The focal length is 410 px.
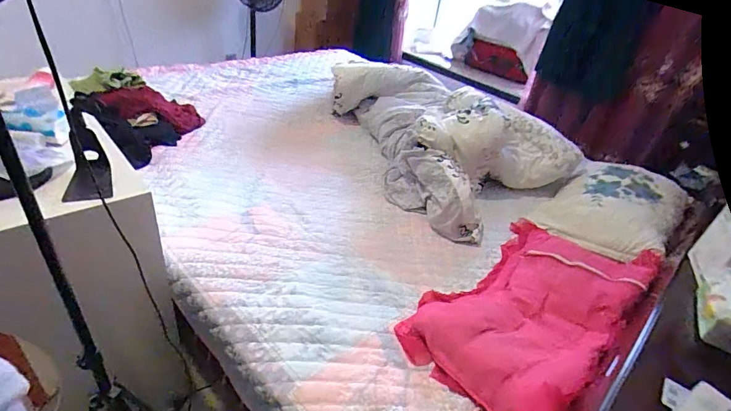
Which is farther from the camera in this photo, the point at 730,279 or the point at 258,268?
the point at 258,268

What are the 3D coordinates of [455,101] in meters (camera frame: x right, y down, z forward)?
(0.381, -0.438, 1.714)

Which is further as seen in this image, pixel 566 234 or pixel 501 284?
pixel 566 234

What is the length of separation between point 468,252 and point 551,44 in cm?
165.1

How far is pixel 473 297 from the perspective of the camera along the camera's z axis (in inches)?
41.38

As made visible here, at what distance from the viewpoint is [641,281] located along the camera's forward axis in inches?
39.03

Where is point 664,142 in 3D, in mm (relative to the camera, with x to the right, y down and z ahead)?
(1421, -298, 1932)

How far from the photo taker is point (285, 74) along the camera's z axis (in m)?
2.102

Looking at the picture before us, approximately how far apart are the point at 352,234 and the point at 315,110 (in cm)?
98.5

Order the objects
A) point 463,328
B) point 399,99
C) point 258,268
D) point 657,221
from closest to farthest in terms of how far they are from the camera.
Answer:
point 463,328 < point 258,268 < point 657,221 < point 399,99

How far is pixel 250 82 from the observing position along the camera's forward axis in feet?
6.857

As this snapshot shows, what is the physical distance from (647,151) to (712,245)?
1.389 meters

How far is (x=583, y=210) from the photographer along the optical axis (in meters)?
1.376

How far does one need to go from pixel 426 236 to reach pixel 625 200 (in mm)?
665

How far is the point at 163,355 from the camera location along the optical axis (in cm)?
115.9

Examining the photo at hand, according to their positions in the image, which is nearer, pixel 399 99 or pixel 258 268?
pixel 258 268

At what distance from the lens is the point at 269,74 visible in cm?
210.0

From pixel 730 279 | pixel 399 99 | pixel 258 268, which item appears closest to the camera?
pixel 730 279

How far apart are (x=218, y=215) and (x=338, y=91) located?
0.828 m

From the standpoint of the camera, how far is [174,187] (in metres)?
1.330

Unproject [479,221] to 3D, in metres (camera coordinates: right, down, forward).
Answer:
(0.368, 0.051, 1.313)

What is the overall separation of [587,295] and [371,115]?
1.113 meters

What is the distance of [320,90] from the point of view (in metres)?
2.194
